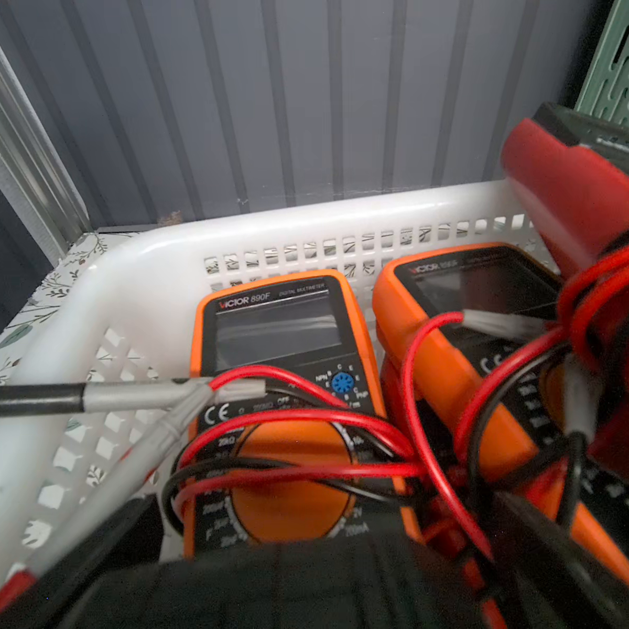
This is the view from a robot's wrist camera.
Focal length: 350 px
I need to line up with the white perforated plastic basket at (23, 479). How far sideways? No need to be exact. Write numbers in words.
Nine centimetres to the left
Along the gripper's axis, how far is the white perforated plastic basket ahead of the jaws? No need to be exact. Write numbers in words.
One centimetre
